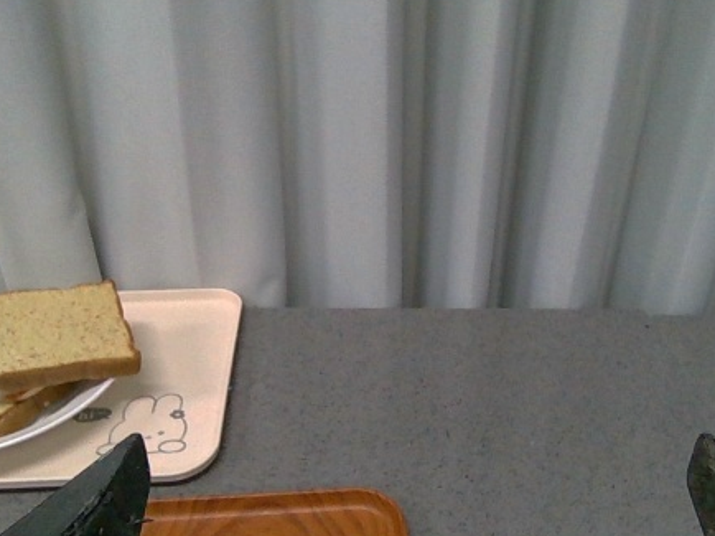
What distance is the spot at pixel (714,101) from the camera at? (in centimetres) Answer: about 61.5 centimetres
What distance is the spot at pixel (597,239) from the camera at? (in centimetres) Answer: about 68.0 centimetres
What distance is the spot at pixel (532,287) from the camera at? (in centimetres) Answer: about 71.2 centimetres
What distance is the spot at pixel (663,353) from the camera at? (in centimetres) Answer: about 62.6 centimetres
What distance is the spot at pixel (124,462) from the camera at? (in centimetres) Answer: about 8.8 centimetres
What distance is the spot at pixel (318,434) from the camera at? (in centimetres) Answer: about 51.8 centimetres
